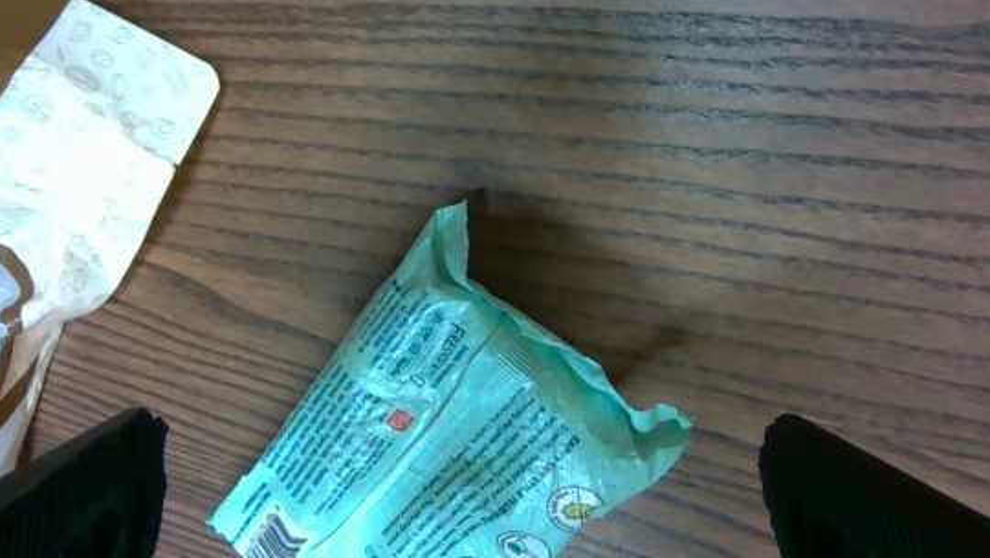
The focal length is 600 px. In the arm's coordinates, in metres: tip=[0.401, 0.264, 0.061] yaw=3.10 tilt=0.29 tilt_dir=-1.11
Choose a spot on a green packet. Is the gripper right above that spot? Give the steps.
Green packet: pixel (461, 445)
Going straight down, the gripper lands at: (502, 357)
Offset right in the picture ≈ -0.009 m
Offset up in the picture ≈ -0.021 m
Picture right, in the arm's axes = (cos(yaw), sin(yaw)) = (cos(3.10), sin(3.10)) = (-0.999, 0.042)
Picture up, in the arm's axes = (-sin(yaw), cos(yaw)) = (-0.042, -0.999)
Move = offset right × picture right + offset up × picture up = -0.009 × (-0.999, 0.042) + (-0.021) × (-0.042, -0.999) = (0.010, 0.021) m
New position = tip + move = (0.401, 0.264) + (0.010, 0.021) = (0.411, 0.285) m
Length of the move = √(0.010² + 0.021²) = 0.023 m
Lined up (within 0.02 m)? 0.023 ≥ 0.02, so no
